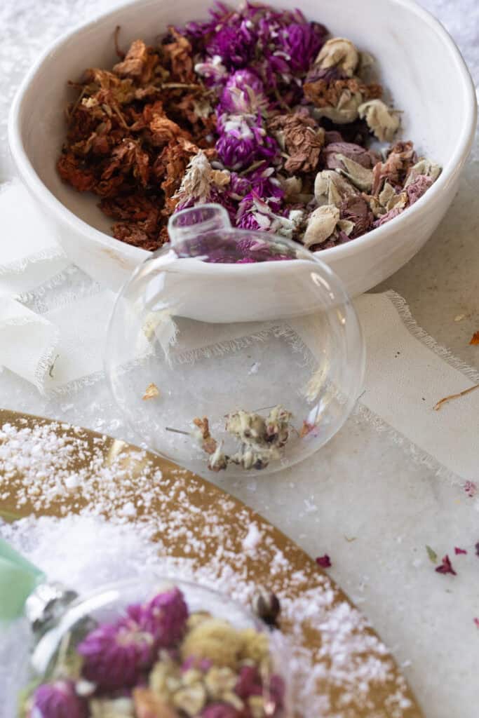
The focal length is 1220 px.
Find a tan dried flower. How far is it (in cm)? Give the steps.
Location: (214, 642)
Edges: (184, 639), (243, 646)
Apparent size = √((243 − 184)² + (646 − 639)²) = 59 px
Physical size ≈ 1.6 cm
Distance from the camera = focal length × physical size / apparent size = 1220 × 1.6 / 59 = 33.1 cm
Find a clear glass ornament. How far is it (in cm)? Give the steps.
Location: (233, 349)
Edges: (161, 247), (308, 454)
Apparent size = √((308 − 161)² + (454 − 247)²) = 254 px
Physical size ≈ 8.2 cm
Distance from the camera = focal length × physical size / apparent size = 1220 × 8.2 / 254 = 39.4 cm
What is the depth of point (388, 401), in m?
0.404
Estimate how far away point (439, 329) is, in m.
0.423
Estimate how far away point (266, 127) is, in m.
0.442
